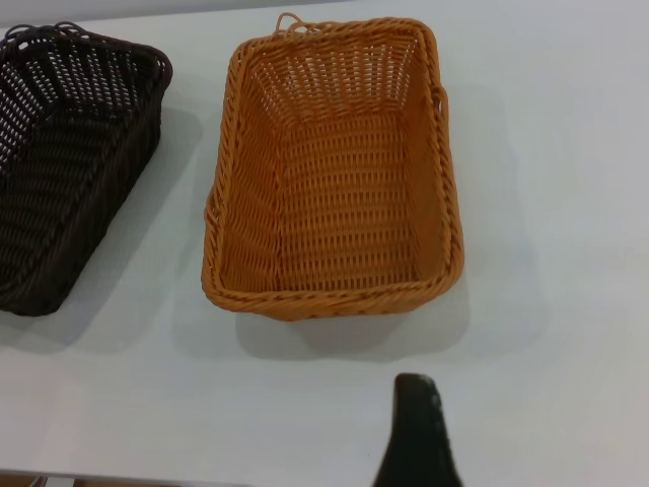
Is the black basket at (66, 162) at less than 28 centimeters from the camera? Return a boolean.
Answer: false
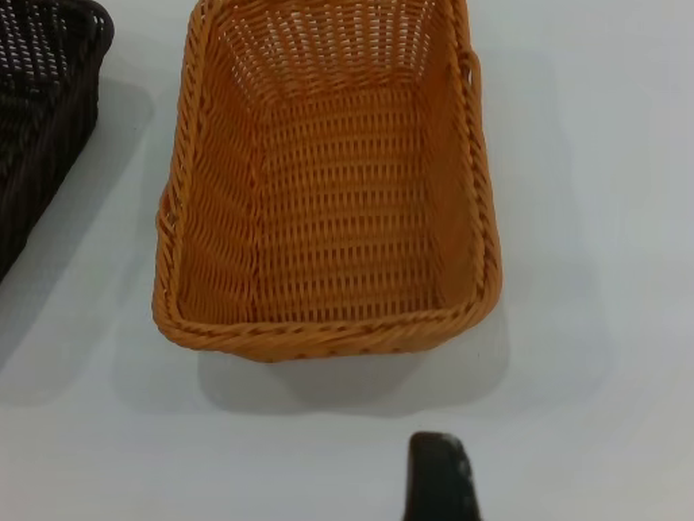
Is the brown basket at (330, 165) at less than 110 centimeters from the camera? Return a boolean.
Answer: true
